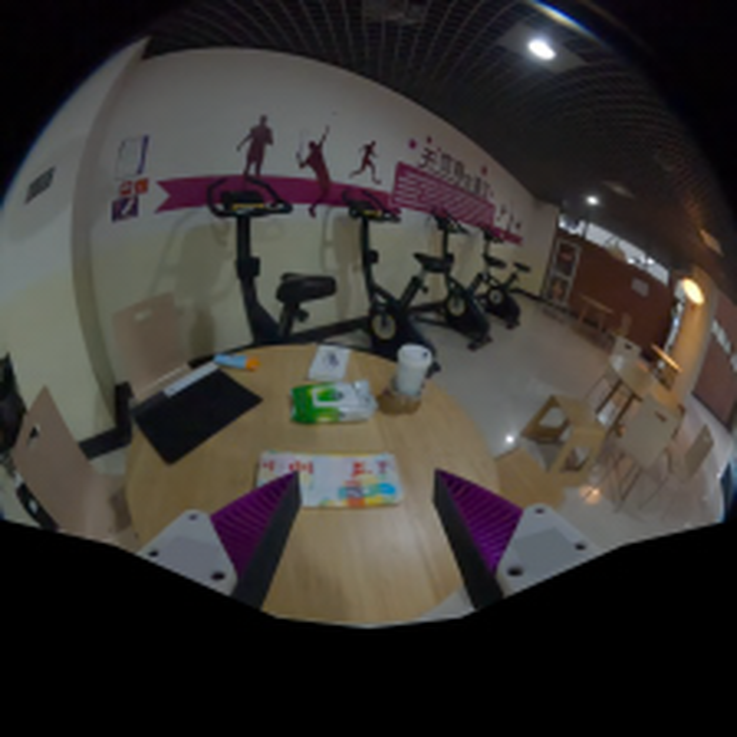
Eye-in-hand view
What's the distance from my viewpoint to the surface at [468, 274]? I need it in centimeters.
435.3 centimeters.
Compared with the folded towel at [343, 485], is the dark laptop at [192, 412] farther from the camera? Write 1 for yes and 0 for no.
1
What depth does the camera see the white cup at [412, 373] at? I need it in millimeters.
752 millimeters.
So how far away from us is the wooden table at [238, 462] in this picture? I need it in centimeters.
54.7 centimeters.
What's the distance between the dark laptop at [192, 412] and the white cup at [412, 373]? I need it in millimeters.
585 millimeters.
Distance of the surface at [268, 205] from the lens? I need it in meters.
1.410 meters.
